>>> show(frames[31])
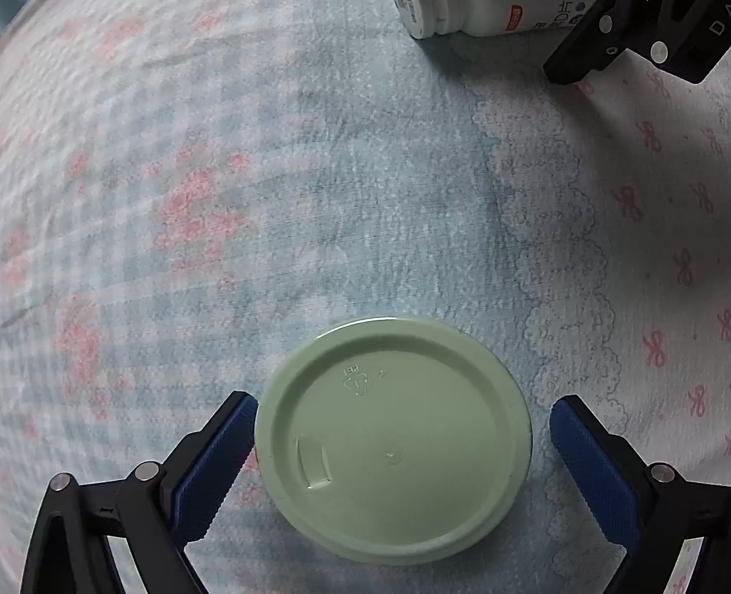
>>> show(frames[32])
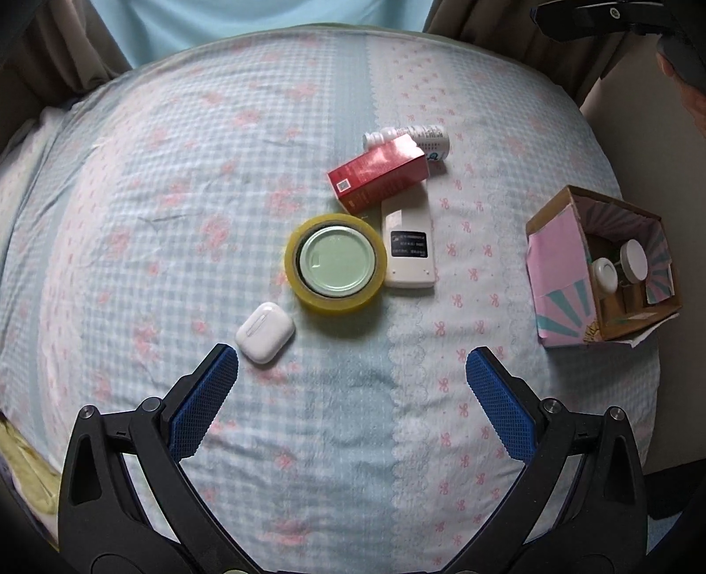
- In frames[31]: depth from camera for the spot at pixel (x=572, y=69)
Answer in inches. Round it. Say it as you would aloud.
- Four inches
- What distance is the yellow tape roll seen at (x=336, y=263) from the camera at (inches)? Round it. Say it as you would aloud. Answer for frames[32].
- Ten inches
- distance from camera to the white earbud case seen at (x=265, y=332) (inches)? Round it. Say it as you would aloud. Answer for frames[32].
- Ten inches
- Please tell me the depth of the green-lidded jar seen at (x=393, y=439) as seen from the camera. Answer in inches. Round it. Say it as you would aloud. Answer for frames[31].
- Three inches
